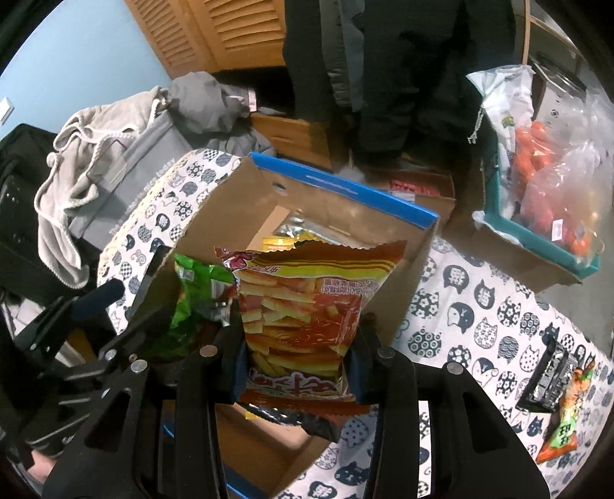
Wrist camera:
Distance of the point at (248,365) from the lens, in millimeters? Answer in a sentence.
From where the picture was taken, the point at (248,365) is about 85 millimeters away.
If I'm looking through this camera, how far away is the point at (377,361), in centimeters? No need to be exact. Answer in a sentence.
The estimated depth of the point at (377,361) from the camera is 7 centimeters.
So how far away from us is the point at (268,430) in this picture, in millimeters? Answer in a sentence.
The point at (268,430) sits 227 millimeters from the camera.
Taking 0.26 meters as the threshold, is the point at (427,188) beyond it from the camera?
yes
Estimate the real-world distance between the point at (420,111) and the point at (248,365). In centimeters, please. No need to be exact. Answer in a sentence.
The point at (248,365) lies at a distance from the point at (420,111) of about 54 centimeters.
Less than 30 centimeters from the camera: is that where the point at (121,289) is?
yes
